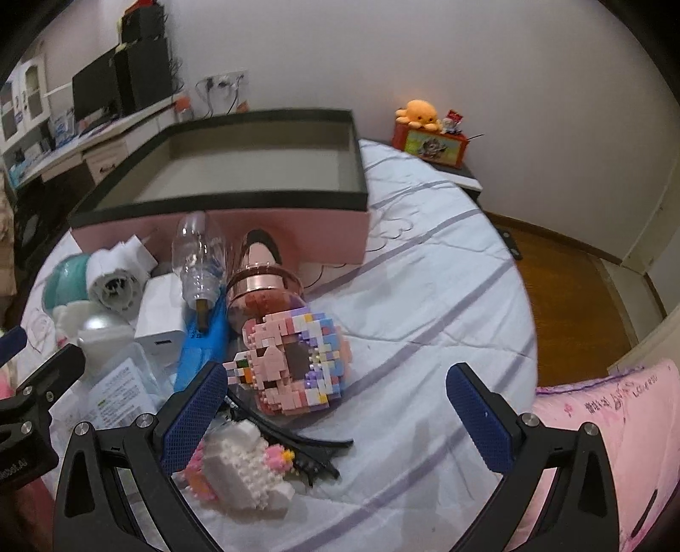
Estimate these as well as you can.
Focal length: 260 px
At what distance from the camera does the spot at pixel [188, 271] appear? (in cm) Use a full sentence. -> The spot at pixel [188, 271] has a depth from the camera of 13.7 cm.
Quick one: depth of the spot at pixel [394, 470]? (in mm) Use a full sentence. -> The depth of the spot at pixel [394, 470] is 106 mm.
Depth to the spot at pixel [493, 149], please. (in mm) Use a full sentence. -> From the lens, the spot at pixel [493, 149] is about 1093 mm away.
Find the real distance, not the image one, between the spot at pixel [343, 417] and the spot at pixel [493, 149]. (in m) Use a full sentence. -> Taking depth into account, the spot at pixel [343, 417] and the spot at pixel [493, 149] are 1.555 m apart.
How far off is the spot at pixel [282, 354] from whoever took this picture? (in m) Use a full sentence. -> The distance from the camera to the spot at pixel [282, 354] is 0.115 m.
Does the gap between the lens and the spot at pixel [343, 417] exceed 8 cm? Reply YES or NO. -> YES
